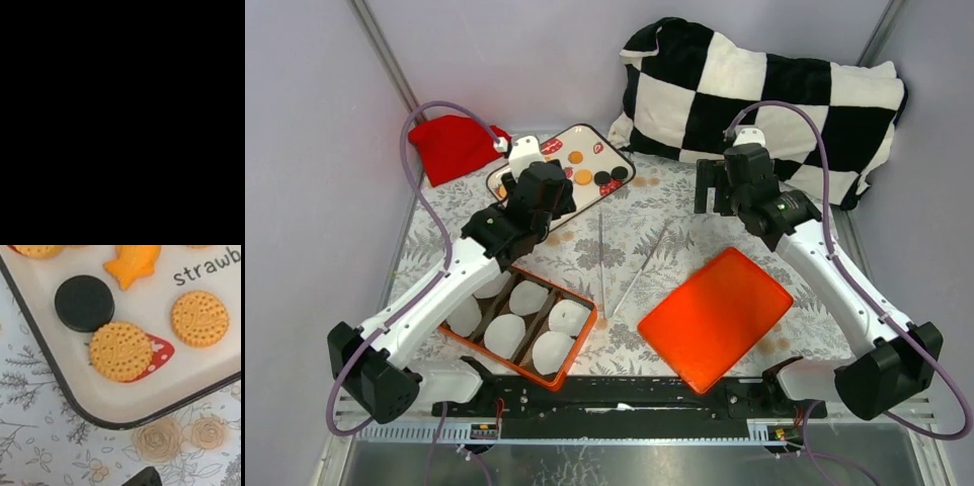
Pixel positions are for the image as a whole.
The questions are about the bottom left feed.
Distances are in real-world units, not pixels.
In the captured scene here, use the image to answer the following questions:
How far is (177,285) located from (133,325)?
0.189 feet

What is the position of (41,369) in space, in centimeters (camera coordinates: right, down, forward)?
(-5.8, 0.5, 42.2)

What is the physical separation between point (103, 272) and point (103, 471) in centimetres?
16.7

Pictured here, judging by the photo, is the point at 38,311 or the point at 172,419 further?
the point at 38,311

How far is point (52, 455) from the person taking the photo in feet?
1.311

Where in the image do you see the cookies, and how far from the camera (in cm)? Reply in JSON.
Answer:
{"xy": [200, 317], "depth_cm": 41.2}

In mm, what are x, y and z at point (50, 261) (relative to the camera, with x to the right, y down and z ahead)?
(-53, -85, 449)

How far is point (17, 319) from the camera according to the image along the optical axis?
0.436m

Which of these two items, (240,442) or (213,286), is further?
(213,286)

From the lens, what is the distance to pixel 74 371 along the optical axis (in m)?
0.416

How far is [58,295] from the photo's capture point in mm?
425

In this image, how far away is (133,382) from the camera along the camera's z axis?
0.409m

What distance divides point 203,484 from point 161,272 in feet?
0.604

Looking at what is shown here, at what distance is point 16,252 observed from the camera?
1.483 ft

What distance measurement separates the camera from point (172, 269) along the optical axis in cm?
43.9

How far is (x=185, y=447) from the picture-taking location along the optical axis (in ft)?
1.292

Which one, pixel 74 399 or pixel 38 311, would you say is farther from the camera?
pixel 38 311

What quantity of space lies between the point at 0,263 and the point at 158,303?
125mm
